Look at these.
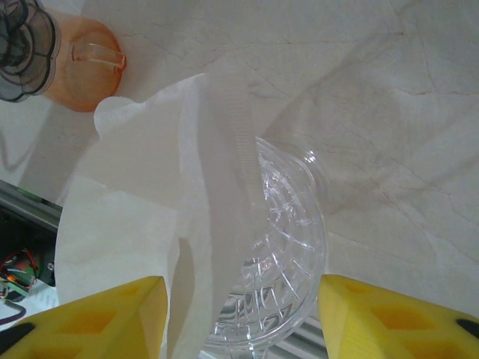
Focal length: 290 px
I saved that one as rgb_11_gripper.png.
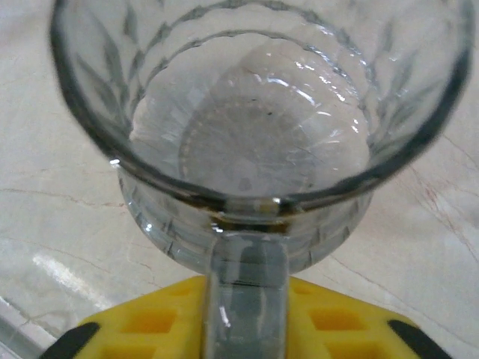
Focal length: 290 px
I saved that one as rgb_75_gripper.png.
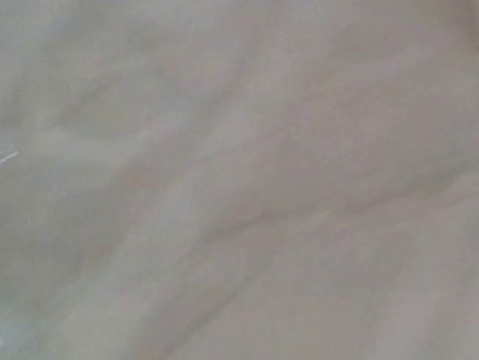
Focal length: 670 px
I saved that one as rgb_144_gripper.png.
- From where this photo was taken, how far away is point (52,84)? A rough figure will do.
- 388 mm
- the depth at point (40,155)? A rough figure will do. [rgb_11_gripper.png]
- 391 mm
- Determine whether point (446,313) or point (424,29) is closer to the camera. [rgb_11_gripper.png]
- point (446,313)
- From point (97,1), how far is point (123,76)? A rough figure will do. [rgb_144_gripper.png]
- 56 mm
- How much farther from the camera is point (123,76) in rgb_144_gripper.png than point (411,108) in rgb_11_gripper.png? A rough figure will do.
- 125 mm
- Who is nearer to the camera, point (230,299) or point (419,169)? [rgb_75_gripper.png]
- point (230,299)
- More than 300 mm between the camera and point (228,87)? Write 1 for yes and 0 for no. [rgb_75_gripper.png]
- 0
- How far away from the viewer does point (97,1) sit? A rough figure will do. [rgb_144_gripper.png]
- 403 mm
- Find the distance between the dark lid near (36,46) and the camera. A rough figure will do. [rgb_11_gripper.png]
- 251 mm
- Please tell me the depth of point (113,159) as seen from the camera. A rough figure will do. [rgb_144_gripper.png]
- 358 mm
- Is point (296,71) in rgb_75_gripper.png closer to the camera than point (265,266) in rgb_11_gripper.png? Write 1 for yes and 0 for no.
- 1
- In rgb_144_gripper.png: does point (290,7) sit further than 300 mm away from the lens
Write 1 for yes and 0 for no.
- 1
